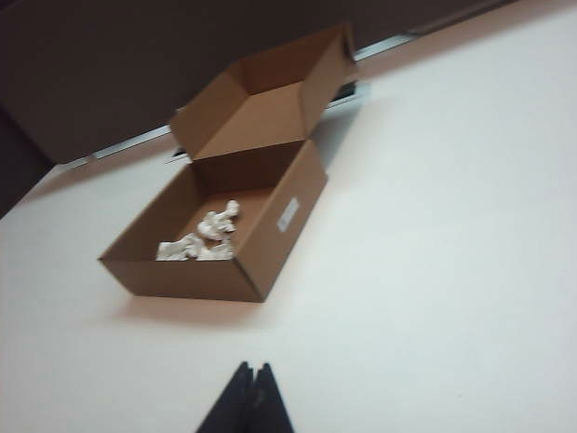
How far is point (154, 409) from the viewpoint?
361 mm

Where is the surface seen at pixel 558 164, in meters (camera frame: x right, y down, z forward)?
(0.236, -0.046, 0.368)

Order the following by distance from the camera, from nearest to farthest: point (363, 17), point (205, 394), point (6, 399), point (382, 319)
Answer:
point (382, 319)
point (205, 394)
point (6, 399)
point (363, 17)

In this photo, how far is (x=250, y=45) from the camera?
0.760 metres

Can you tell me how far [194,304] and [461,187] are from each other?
0.958ft

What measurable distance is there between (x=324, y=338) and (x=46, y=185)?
0.968 m

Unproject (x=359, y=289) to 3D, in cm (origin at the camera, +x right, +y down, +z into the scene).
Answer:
(6.1, 6.2, 36.0)

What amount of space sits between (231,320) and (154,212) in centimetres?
21.0

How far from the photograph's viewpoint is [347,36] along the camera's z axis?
56.9 cm

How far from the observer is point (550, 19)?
0.568 metres

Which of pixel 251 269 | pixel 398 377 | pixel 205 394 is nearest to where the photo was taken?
pixel 398 377

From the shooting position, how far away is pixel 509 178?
0.381m

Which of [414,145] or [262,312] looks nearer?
[262,312]

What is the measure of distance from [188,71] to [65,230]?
0.371 m

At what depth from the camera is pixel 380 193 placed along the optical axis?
44.8 centimetres

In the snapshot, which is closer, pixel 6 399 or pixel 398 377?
pixel 398 377

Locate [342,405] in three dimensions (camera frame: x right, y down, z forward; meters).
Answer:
(0.036, 0.129, 0.289)

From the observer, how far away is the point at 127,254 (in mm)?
503

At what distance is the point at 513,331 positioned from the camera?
275 mm

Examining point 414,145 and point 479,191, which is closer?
point 479,191

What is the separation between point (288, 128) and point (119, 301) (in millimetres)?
295

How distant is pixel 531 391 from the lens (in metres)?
0.243

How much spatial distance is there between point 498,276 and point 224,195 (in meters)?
0.384
